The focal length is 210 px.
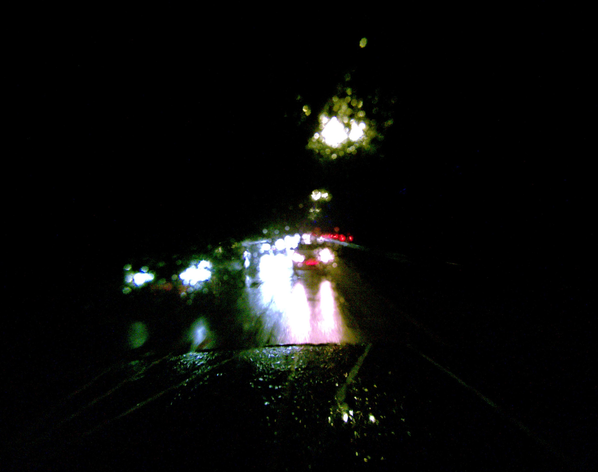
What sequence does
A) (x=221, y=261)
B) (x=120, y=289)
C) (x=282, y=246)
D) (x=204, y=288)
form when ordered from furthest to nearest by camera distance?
1. (x=282, y=246)
2. (x=120, y=289)
3. (x=221, y=261)
4. (x=204, y=288)

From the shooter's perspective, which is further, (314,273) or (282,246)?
(282,246)

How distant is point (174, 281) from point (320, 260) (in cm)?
550

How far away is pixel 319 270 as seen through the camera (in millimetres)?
8831

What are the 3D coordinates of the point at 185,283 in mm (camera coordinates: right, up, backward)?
(-2684, -1120, -5017)

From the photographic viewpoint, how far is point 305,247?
843 cm

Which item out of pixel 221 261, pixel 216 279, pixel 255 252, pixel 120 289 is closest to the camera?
pixel 216 279

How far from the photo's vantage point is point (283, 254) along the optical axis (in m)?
18.7

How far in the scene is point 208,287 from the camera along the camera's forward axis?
5396 millimetres

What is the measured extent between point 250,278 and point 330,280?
3.40 meters

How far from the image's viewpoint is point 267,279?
27.2 feet

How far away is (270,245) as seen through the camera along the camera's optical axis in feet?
64.8

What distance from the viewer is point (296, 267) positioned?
346 inches

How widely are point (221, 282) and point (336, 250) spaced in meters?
14.6

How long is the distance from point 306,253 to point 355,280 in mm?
2144

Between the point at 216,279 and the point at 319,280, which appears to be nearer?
the point at 216,279

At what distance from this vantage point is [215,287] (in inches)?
229

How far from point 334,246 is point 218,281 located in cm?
1875

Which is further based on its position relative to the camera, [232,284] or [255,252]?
[255,252]

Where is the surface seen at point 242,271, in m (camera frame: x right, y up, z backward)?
(-2.23, -1.40, -8.35)

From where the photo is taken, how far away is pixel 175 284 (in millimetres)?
5206

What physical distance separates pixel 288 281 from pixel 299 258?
1418mm

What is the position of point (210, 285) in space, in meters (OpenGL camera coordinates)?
(-2.33, -1.31, -5.61)
